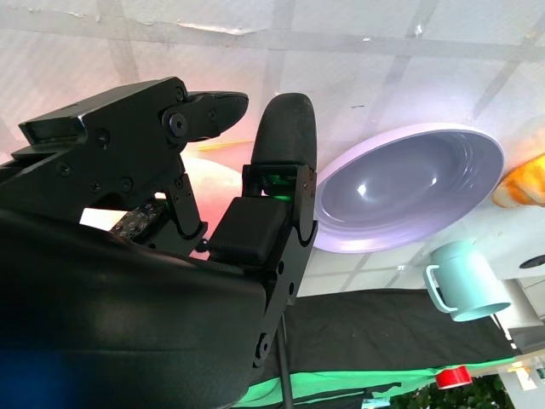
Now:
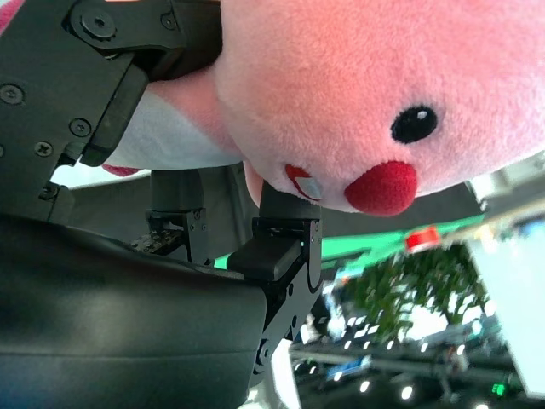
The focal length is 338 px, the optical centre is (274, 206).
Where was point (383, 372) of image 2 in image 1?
out of view
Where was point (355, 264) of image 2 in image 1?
[382, 396]
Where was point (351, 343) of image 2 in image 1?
out of view
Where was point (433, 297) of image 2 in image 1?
out of view
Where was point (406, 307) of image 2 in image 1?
out of view
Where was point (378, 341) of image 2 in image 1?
out of view
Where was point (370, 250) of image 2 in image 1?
[398, 384]
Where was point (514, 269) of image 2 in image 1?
out of view
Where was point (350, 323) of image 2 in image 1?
out of view
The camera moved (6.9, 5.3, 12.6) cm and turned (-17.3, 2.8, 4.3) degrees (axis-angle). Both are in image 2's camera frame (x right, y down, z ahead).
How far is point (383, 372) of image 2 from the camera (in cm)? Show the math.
In image 1: out of view, so can't triangulate
Depth ~ 395.7 cm
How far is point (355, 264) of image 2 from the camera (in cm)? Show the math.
In image 1: (382, 396)
Lens distortion: small
Without the rotation = (382, 396) rotated by (17.3, -2.8, -4.3) degrees = (362, 270)
Parallax in x = 362 - 355 = 7 px, too small to triangulate
Depth ~ 135.2 cm
